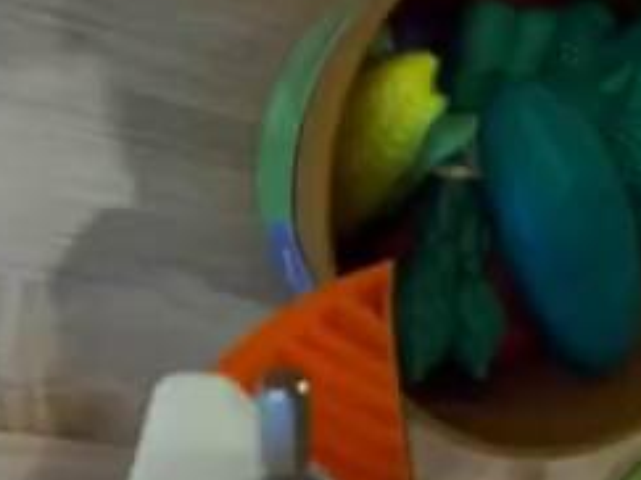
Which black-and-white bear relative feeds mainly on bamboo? The giant panda
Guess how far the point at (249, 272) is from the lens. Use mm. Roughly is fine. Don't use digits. three hundred six millimetres
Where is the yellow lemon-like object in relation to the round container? Inside the container
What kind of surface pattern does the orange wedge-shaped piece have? It has a row of parallel ridges.
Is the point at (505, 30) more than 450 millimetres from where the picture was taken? no
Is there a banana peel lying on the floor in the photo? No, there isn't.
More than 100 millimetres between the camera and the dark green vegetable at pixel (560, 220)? yes
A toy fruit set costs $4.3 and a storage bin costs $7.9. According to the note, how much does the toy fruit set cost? $4.3
